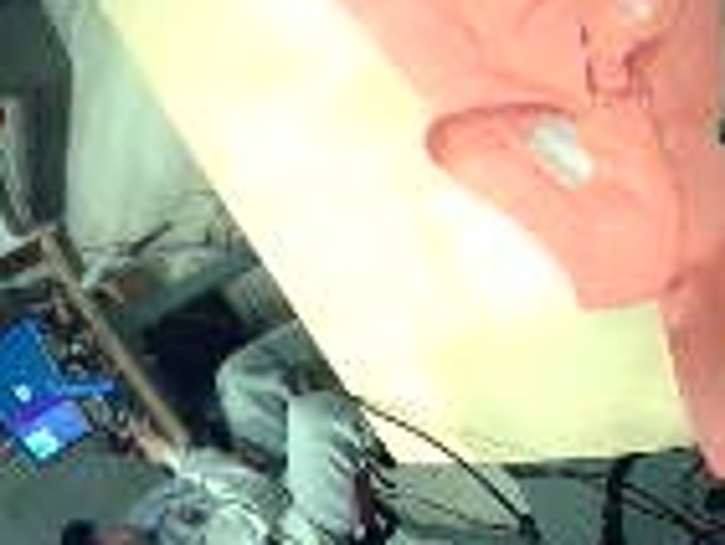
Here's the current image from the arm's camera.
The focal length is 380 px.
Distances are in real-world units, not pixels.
The spot at pixel (x=151, y=69) lies at a distance from the spot at pixel (x=182, y=326) of about 5.3ft.
From the viewpoint, the spot at pixel (x=408, y=537) is farther than the spot at pixel (x=105, y=480) by approximately 0.8ft.
Seen from the camera, of the spot at pixel (x=84, y=151) and the spot at pixel (x=372, y=362) the further one is the spot at pixel (x=84, y=151).
The straight-line distance between the spot at pixel (x=372, y=362) and the spot at pixel (x=105, y=480) is 6.7ft.
As far as I can tell, the spot at pixel (x=182, y=326) is 5.9ft from the camera.
From the lens, the spot at pixel (x=151, y=69) is about 1.4ft away.
